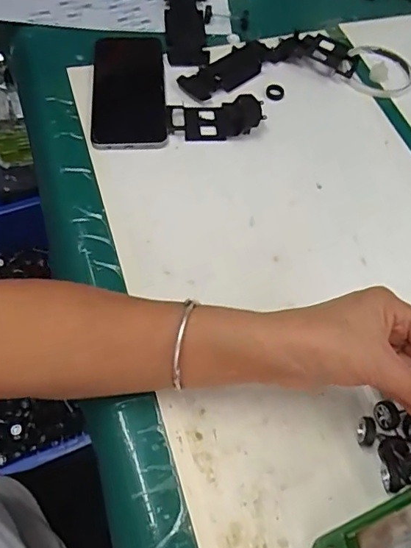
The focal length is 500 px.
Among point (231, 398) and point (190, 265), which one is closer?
point (231, 398)

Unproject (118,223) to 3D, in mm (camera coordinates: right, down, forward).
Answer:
(-76, -44, 440)

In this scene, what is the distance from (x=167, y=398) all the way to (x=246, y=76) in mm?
357

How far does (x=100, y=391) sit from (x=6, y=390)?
6.0 centimetres

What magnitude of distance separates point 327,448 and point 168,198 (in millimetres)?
243

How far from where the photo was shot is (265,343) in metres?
0.311

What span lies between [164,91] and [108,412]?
0.320 m

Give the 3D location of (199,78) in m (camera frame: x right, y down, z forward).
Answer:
(-0.007, -0.214, 0.532)

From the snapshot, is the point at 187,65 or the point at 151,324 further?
the point at 187,65

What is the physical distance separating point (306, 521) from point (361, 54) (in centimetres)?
48.8

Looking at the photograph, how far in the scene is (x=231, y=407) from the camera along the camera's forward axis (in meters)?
0.372

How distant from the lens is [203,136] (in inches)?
19.55

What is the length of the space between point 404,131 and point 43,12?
16.93 inches

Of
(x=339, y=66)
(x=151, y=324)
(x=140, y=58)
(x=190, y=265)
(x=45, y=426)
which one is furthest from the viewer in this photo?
(x=45, y=426)

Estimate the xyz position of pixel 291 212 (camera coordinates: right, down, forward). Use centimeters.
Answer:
(8.0, -5.7, 45.9)

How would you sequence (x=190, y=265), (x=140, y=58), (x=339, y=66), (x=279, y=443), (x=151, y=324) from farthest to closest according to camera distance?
(x=140, y=58), (x=339, y=66), (x=190, y=265), (x=279, y=443), (x=151, y=324)

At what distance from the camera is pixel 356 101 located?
0.534 metres

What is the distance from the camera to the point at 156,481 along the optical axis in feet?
1.144

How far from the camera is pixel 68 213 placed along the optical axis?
1.465ft

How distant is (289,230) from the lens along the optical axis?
44.9 cm

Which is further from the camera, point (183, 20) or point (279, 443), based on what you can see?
point (183, 20)

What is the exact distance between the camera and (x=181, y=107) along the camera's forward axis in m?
0.505

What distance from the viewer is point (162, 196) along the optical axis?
1.480ft
